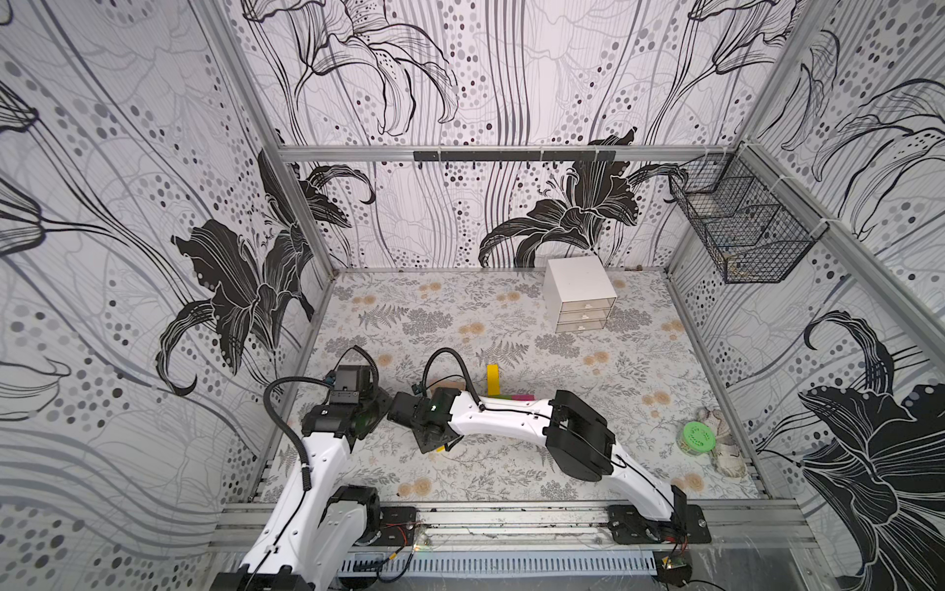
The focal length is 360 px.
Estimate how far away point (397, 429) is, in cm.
89.4
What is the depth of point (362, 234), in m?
1.162
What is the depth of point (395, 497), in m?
0.795
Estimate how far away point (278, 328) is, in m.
0.984
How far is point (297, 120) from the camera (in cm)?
88.7
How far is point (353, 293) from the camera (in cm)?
118.2
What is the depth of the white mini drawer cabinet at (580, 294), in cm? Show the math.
Actual size ≈ 21.7 cm
Edge pixels: (579, 258), (582, 331)
Size in pixels = √((582 − 579)² + (331 − 258)²) = 73 px
Distance = focal length × actual size ÷ size in pixels = 360 × 21.7 ÷ 73 = 107.0 cm
